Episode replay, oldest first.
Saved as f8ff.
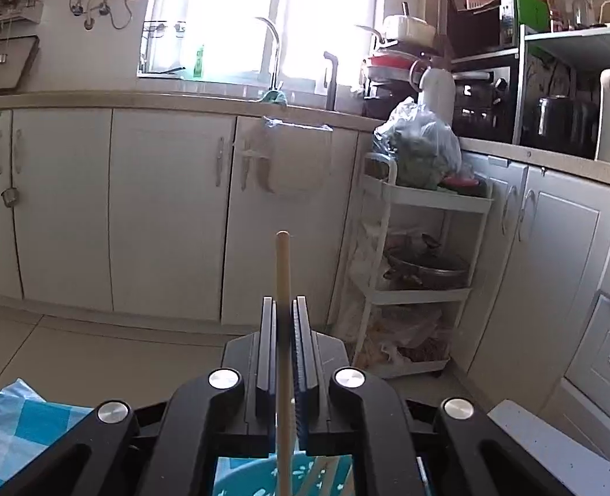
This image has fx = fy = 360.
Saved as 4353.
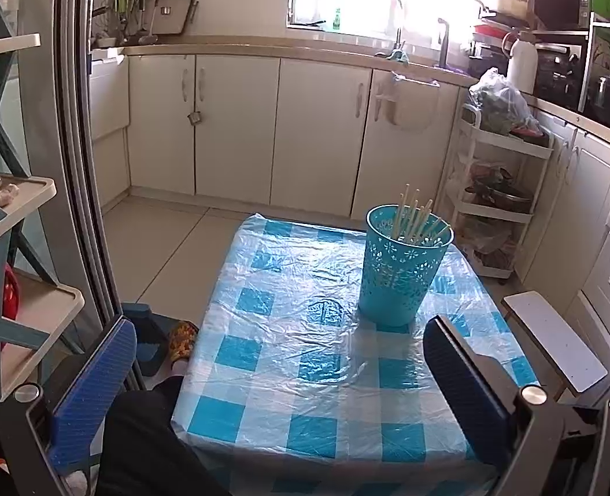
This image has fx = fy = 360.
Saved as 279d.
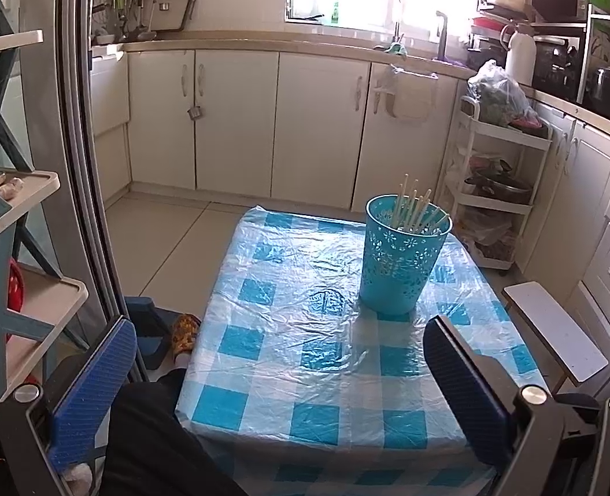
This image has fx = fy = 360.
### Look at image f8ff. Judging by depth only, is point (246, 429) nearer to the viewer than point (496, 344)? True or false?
True

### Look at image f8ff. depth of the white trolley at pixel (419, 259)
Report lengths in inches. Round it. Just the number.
39

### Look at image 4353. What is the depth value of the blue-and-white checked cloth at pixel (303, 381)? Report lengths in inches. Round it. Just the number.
17

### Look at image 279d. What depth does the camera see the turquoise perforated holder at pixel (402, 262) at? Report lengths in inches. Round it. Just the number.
20

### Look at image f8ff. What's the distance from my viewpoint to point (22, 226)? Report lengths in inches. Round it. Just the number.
35

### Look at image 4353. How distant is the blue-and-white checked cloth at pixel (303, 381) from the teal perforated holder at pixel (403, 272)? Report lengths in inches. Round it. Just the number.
8

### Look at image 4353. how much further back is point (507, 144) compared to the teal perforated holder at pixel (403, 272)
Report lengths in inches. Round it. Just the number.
24

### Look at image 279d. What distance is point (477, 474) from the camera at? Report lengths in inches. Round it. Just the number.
16

